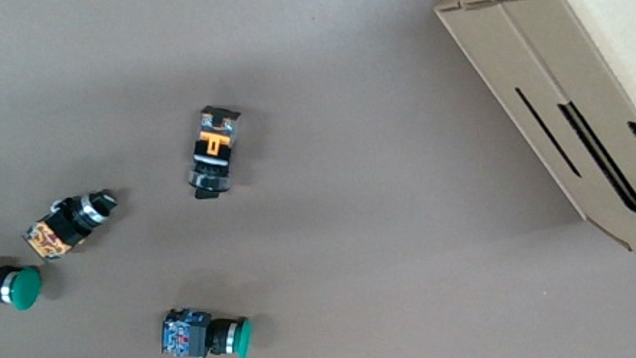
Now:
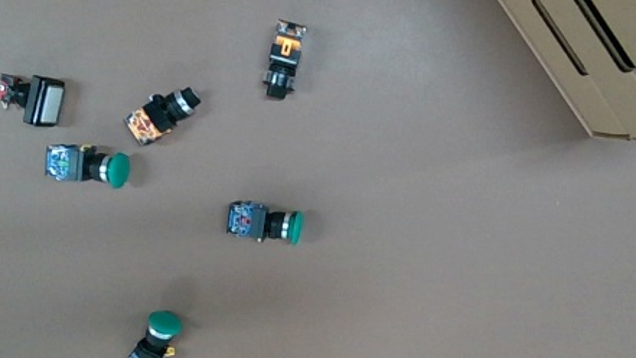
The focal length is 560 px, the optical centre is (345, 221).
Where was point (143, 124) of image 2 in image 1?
[48, 239]
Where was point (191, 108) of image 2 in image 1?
[104, 216]
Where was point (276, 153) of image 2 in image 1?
[214, 255]
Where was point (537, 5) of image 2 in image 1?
[522, 95]
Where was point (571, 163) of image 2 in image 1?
[561, 250]
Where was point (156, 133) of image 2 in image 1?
[65, 247]
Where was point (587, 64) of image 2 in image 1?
[584, 173]
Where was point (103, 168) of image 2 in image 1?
[5, 289]
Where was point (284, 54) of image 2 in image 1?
[212, 152]
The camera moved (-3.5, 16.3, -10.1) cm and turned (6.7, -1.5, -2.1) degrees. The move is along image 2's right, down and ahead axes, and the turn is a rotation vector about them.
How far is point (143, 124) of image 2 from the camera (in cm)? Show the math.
Same point in image 1: (48, 239)
Lens distortion: small
Corrected for the turn = (48, 239) rotated by (-6.7, 1.5, 2.1) degrees = (62, 294)
Shift in y = 294 - 124 = 170 px
Pixels from centre = 294 - 221 = 73 px
Depth = (focal length * move down - pixels from centre * move ahead) / shift = (560 * 16.3 - 73 * (-10.1)) / 170 = (9128 - (-737.3)) / 170 = 9865.3 / 170 = 58.0 cm
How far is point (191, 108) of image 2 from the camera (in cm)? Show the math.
Same point in image 1: (104, 216)
Lens distortion: small
Corrected for the turn = (104, 216) rotated by (-6.7, 1.5, 2.1) degrees = (119, 273)
Shift in y = 273 - 108 = 165 px
Pixels from centre = 273 - 221 = 52 px
Depth = (focal length * move down - pixels from centre * move ahead) / shift = (560 * 16.3 - 52 * (-10.1)) / 165 = (9128 - (-525.2)) / 165 = 9653.2 / 165 = 58.5 cm
